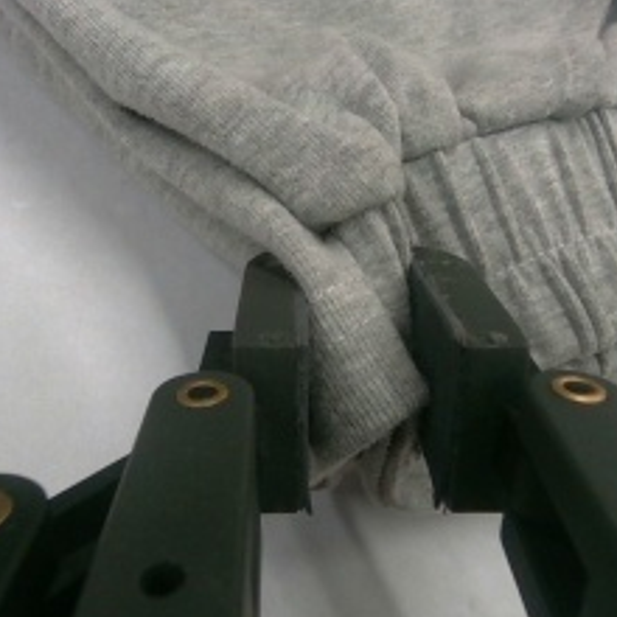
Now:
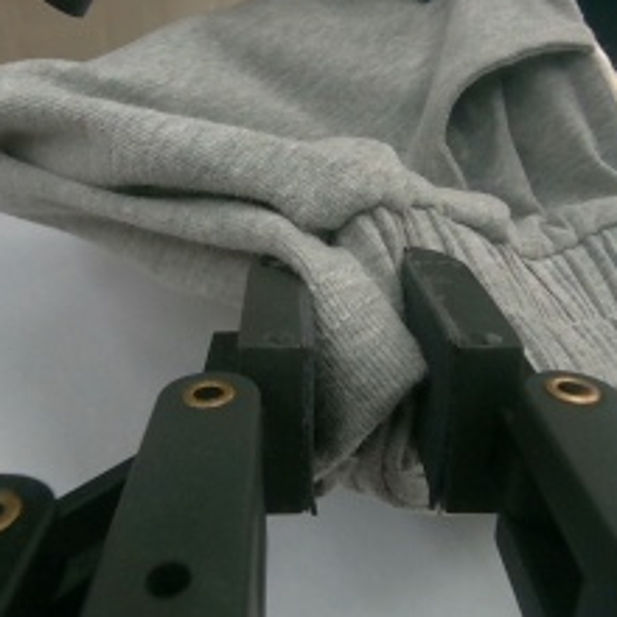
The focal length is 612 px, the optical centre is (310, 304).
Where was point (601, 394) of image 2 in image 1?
on the gripper
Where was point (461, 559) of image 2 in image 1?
hidden
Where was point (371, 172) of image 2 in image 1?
moved
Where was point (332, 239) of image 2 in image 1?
moved
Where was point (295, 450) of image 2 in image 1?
on the gripper
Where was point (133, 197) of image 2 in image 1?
moved
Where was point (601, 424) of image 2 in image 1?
on the gripper
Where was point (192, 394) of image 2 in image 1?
on the gripper
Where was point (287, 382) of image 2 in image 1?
on the gripper
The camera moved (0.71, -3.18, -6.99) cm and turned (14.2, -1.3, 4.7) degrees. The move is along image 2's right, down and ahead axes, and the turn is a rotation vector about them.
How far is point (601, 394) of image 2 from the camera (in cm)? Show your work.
Same point in image 1: it moves with the camera, so can't triangulate
Depth by eye: about 7.2 cm
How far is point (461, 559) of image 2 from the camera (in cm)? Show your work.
Same point in image 1: hidden, so can't triangulate
Depth by eye: about 18.5 cm
